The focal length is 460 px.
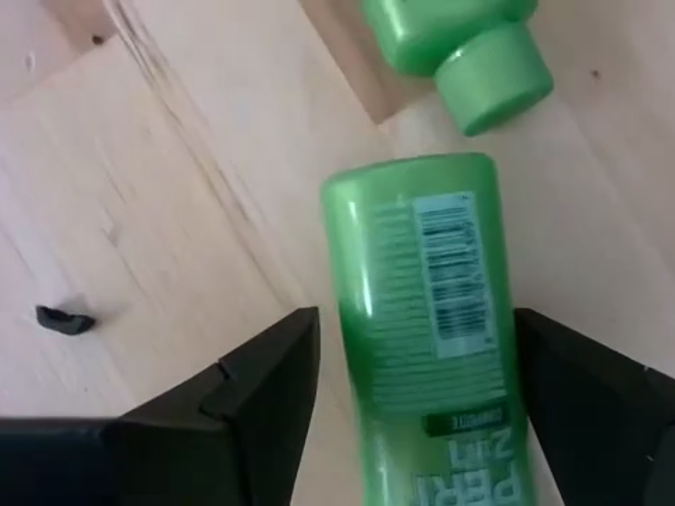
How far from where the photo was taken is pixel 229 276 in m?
0.11

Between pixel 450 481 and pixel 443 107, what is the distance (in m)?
0.08

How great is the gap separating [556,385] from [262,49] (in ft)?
0.33

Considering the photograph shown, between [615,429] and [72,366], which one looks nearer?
[615,429]

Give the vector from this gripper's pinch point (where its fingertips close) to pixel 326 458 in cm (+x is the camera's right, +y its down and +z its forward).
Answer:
(-2.2, 3.0, 0.2)

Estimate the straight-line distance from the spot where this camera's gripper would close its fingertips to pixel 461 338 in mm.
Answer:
30

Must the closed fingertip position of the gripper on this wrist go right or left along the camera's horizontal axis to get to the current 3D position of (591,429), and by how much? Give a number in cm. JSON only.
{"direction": "right", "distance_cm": 2.1}

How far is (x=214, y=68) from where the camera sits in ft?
0.38

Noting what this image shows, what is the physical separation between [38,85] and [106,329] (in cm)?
6.4

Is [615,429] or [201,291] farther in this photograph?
[201,291]

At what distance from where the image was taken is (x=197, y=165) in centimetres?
11.6

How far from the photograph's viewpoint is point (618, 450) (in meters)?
0.06

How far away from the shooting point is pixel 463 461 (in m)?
0.08

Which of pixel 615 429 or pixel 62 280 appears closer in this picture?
pixel 615 429

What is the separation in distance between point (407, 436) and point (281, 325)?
1.31 inches

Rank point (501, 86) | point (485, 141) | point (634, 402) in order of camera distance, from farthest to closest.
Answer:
point (485, 141) > point (501, 86) > point (634, 402)

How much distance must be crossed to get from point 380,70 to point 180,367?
8.8 centimetres

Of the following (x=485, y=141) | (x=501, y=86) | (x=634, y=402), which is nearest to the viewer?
(x=634, y=402)

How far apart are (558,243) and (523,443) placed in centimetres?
4.9

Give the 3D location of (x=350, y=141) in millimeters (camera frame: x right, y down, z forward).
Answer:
(3, -27, 112)

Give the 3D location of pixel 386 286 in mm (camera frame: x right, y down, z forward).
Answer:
(9, 6, 80)

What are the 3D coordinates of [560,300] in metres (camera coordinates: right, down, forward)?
(0.054, 0.011, 0.106)

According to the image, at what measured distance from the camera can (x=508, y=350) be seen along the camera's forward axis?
0.265 ft

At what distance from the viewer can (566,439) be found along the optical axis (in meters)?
0.08

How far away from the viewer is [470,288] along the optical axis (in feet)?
0.26

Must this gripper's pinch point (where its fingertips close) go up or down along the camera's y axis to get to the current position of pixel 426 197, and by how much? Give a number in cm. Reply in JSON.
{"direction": "up", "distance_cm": 3.0}

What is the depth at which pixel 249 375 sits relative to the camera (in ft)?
0.24
